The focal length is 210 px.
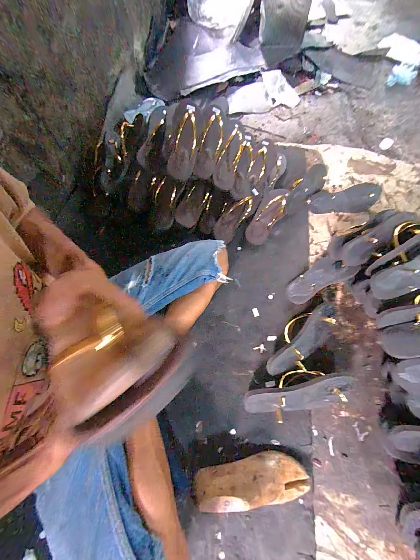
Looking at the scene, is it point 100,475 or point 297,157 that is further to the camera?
point 297,157

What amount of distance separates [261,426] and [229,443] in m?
0.09

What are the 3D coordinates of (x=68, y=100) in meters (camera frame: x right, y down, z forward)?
(-0.288, -0.366, 0.426)

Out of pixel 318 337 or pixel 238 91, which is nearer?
pixel 318 337

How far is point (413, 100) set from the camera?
1.05 meters

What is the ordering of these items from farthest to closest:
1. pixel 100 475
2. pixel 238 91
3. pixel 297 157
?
1. pixel 238 91
2. pixel 297 157
3. pixel 100 475

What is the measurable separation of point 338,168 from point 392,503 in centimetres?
104.6

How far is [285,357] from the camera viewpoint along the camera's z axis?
0.51m

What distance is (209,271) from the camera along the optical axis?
520 mm

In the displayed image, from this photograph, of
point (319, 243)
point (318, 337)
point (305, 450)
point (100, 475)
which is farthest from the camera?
point (319, 243)

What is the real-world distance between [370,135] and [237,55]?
790 millimetres

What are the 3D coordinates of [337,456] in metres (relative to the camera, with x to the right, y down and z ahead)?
(0.294, 0.406, 0.480)

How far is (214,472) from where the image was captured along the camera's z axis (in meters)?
0.42

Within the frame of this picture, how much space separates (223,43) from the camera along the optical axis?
984mm

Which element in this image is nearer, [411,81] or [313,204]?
[313,204]

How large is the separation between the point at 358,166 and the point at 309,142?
232mm

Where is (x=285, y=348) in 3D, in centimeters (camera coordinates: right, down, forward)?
(18.5, 16.8, 51.0)

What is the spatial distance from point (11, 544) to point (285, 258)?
2.955 ft

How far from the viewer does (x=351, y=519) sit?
1.450ft

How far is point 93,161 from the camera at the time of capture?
1.864 ft

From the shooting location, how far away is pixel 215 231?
27.19 inches

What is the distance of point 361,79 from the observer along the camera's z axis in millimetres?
1095

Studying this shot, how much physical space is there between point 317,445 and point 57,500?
0.52 m
